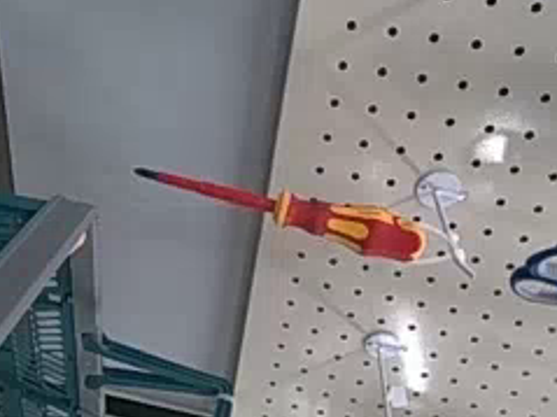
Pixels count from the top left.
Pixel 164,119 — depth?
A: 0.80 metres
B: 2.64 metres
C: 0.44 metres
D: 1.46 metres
C
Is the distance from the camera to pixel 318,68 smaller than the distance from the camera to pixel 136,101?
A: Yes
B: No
A
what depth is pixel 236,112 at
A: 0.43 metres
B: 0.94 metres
A
